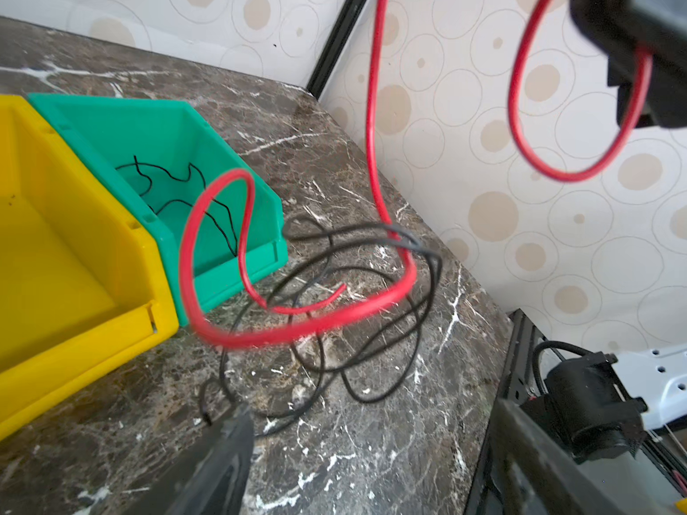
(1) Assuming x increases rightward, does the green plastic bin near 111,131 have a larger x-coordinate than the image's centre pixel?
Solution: No.
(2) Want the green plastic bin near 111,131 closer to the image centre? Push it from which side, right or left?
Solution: Left.
